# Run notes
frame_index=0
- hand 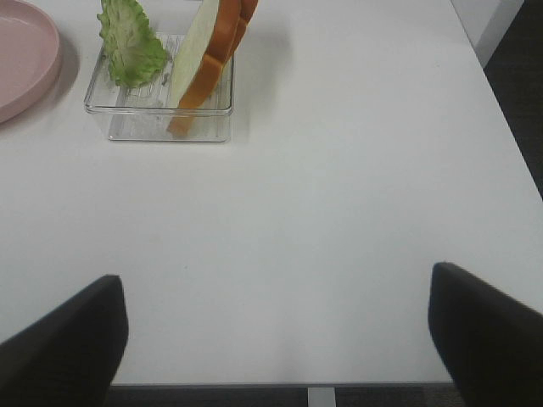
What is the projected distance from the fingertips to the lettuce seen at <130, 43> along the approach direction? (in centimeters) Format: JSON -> {"value_cm": 38.0}
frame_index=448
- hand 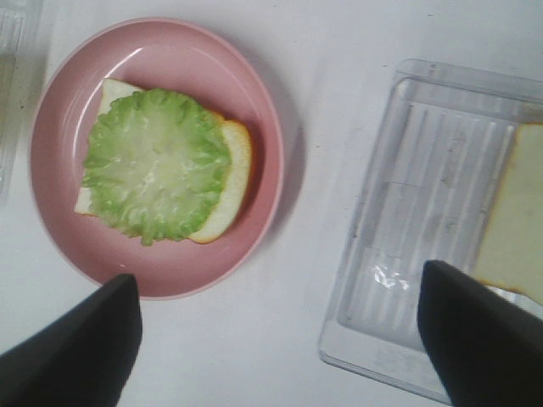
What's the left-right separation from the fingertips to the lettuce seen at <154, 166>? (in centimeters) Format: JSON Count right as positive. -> {"right_cm": -8.4}
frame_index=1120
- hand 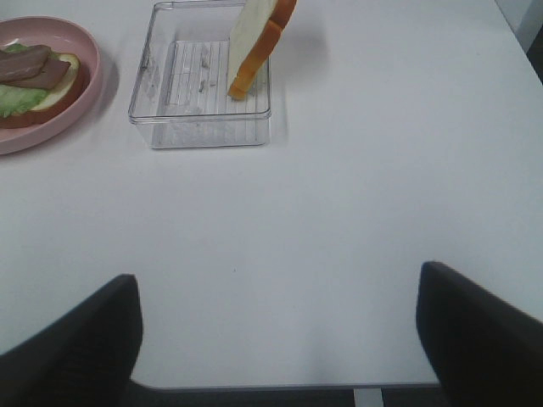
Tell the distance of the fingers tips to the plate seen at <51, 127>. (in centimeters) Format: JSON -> {"value_cm": 38.5}
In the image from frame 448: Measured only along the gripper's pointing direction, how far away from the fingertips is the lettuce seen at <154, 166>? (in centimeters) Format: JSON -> {"value_cm": 20.4}
